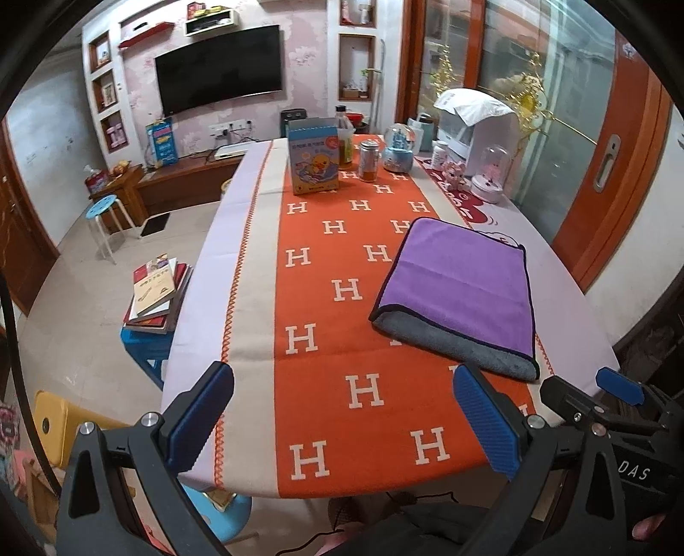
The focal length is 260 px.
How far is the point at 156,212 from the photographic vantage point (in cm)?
197.1

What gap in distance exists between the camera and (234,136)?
195.5 centimetres

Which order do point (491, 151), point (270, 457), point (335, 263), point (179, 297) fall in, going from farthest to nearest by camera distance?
point (179, 297)
point (491, 151)
point (335, 263)
point (270, 457)

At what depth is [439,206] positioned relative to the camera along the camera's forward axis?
24.87 inches

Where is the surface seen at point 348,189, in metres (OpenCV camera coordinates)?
(0.021, -0.269, 0.668)

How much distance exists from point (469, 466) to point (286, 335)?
0.33 meters

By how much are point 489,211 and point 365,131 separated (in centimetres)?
168.5

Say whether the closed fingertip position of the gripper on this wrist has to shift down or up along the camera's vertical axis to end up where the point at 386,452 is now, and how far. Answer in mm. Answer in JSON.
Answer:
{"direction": "down", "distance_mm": 165}

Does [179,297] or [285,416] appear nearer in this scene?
[285,416]

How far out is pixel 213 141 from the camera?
1940 millimetres

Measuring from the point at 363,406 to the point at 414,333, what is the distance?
0.13 m

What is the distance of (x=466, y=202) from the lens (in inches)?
25.96

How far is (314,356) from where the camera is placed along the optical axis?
0.36m

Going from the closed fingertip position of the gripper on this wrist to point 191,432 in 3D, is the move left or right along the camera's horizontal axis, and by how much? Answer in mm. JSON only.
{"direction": "left", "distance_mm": 52}

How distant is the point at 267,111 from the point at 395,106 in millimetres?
1096

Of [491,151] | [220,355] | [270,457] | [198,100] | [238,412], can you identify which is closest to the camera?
[270,457]

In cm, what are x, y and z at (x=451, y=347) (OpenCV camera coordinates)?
(16.4, 8.5, 35.7)

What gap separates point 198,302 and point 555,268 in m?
0.81

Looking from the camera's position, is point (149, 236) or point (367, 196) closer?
point (367, 196)

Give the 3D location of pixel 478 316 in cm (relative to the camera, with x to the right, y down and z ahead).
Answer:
(23.4, 4.5, 40.1)

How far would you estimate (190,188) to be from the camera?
189.1cm

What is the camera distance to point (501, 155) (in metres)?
0.58

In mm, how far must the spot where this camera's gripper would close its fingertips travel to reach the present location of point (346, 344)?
251

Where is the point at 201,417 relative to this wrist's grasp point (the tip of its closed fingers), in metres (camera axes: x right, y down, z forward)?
(-0.052, 0.013, -0.050)

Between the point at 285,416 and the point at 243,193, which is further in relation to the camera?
the point at 243,193

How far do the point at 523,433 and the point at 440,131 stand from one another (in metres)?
1.05

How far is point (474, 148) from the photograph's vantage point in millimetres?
670
